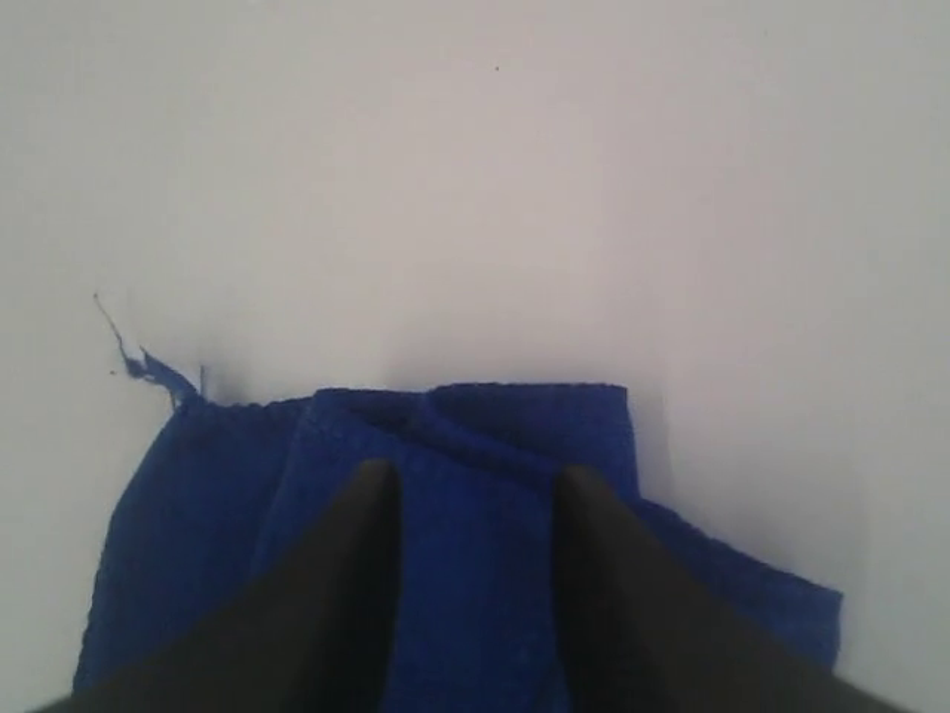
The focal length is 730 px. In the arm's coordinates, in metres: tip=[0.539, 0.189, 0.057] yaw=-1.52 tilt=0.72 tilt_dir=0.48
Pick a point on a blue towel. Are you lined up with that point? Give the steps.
Blue towel: at (232, 482)
Spot straight below the gripper: (504, 523)
Offset right in the picture ≈ -0.066 m
Offset up in the picture ≈ 0.009 m
Picture right, in the arm's axes = (cos(yaw), sin(yaw)) = (cos(-1.52), sin(-1.52)) = (0.051, -0.999)
Picture up, in the arm's axes = (-sin(yaw), cos(yaw)) = (0.999, 0.051)
Move = offset right × picture right + offset up × picture up = -0.066 × (0.051, -0.999) + 0.009 × (0.999, 0.051) = (0.006, 0.066) m
Goal = tip + move = (0.539, 0.189) + (0.006, 0.066) = (0.545, 0.255) m
Length of the move = √(0.006² + 0.066²) = 0.066 m
Lined up (within 0.02 m)? 0.066 ≥ 0.02, so no
